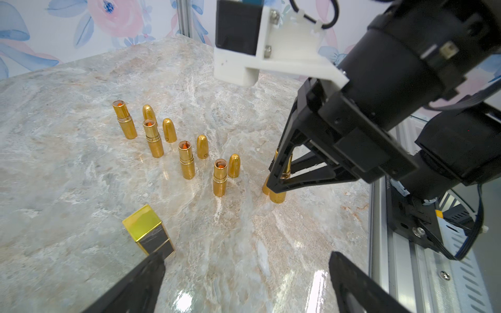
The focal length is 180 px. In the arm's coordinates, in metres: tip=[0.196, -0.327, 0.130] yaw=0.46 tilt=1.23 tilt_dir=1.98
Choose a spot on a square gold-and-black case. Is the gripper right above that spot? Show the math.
Square gold-and-black case: pixel (148, 230)
Going straight down, the gripper lands at: (232, 295)
Gap right in the image ≈ -0.074 m
Gap up in the image ≈ 0.030 m
Image right, in the arm's axes = (cos(yaw), sin(yaw)) = (cos(0.46), sin(0.46)) = (0.896, 0.444)
Image up, in the arm's axes = (-sin(yaw), cos(yaw)) = (-0.444, 0.896)
Move = gap right * image right + gap up * image up = -0.074 * (0.896, 0.444) + 0.030 * (-0.444, 0.896) = (-0.080, -0.006) m
Target = tip + move = (0.196, -0.327) + (-0.080, -0.006) = (0.116, -0.333) m
Distance to move = sqrt((-0.080)^2 + (-0.006)^2) = 0.080 m
Lined up (within 0.02 m)? 0.080 >= 0.02, so no
